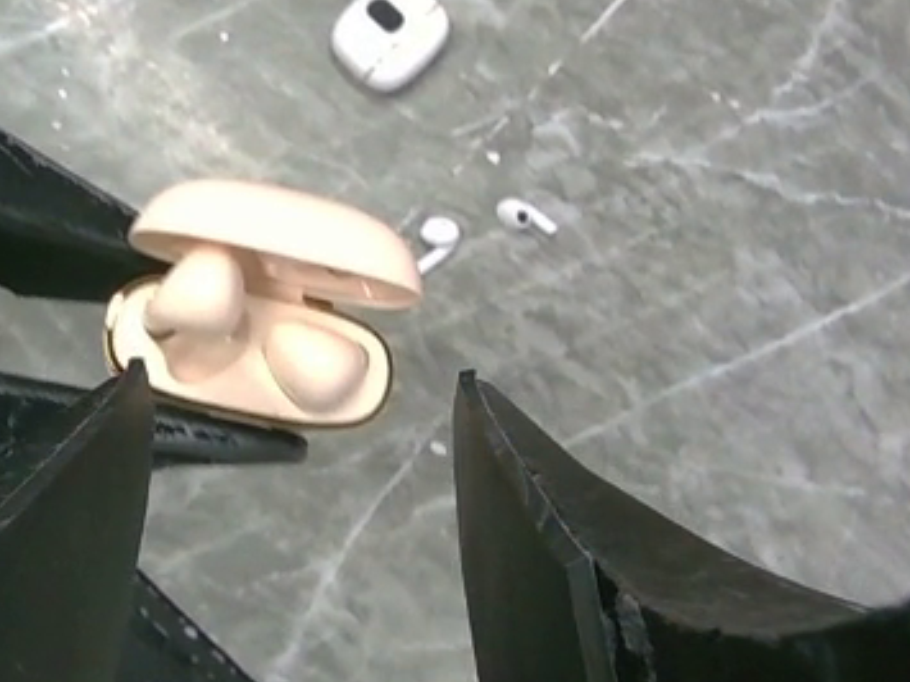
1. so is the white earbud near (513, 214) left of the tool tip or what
nope
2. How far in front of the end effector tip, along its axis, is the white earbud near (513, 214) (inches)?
about 9.9 inches
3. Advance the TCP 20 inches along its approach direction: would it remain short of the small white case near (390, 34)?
nope
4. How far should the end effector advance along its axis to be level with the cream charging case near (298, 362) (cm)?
about 2.2 centimetres
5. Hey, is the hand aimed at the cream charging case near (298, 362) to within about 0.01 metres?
nope
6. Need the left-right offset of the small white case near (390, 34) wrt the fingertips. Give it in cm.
3.0 centimetres to the right
